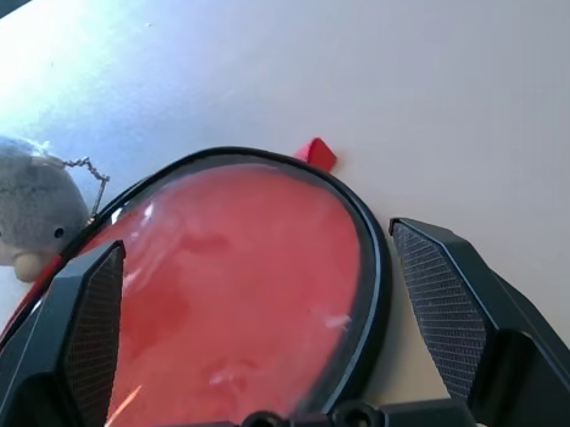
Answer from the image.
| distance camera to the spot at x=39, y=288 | 24 centimeters |
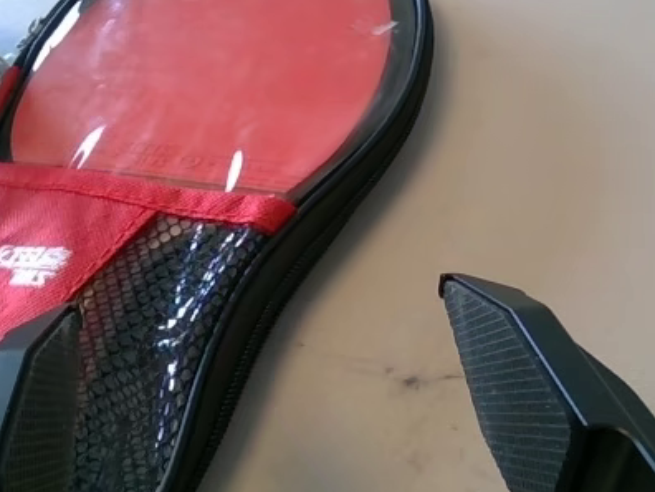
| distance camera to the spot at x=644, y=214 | 20 centimeters |
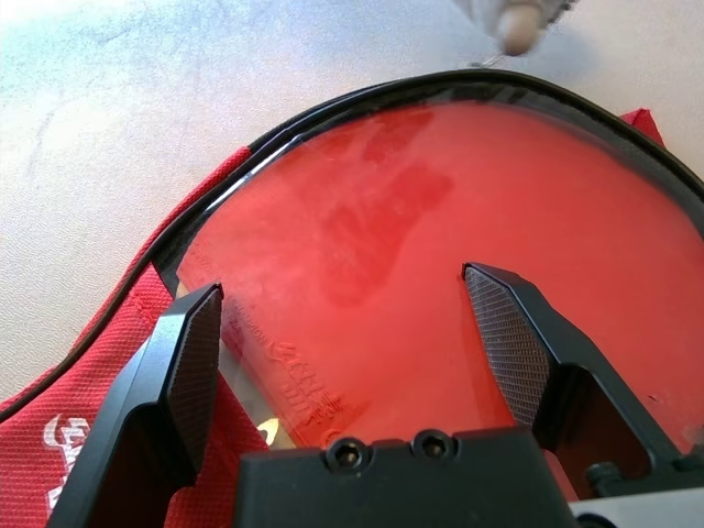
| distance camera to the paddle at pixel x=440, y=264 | 14 centimeters |
